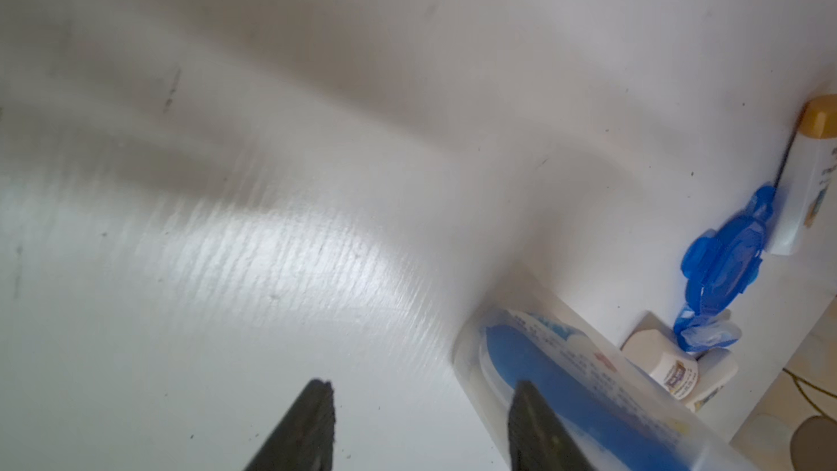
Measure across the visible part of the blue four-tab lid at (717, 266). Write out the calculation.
Physical size ≈ 9.7 cm
Edges: (685, 298), (772, 214)
Size in the image = √((772 - 685)² + (298 - 214)²) = 121 px
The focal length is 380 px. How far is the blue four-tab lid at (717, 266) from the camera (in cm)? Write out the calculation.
Distance from the camera = focal length · physical size / size in the image = 380 · 9.7 / 121 = 30.5 cm
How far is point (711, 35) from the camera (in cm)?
18.7
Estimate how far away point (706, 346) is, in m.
0.32
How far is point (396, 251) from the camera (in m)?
0.15
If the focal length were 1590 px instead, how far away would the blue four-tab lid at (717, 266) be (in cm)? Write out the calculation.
Distance from the camera = focal length · physical size / size in the image = 1590 · 9.7 / 121 = 127.5 cm
